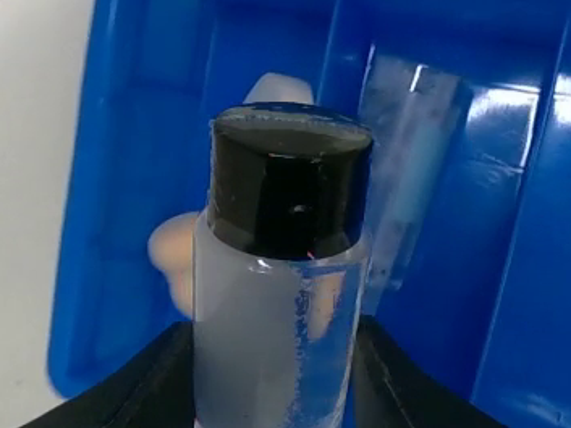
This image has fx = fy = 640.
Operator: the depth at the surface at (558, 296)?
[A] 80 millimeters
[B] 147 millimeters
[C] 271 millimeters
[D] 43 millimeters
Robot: [C]
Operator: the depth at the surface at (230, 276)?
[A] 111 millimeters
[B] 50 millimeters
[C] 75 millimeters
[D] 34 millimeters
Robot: [A]
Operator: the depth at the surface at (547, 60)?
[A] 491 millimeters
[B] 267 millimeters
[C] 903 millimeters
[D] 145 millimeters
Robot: [B]
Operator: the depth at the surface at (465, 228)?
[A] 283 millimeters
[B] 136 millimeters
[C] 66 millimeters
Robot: [A]
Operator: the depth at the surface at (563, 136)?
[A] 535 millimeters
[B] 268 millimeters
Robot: [B]
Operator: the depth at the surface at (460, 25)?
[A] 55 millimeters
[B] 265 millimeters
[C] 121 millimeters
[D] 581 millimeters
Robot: [B]
